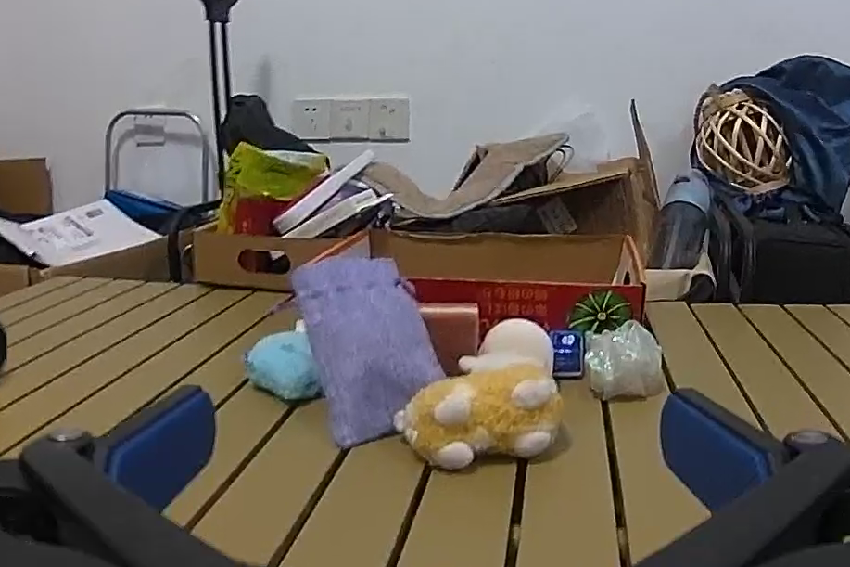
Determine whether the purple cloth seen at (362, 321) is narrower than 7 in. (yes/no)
Yes.

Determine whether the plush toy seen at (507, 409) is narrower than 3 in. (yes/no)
Yes.

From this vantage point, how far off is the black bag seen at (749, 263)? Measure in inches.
30.4

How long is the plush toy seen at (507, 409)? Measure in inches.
4.3

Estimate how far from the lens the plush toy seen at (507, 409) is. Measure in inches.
16.7

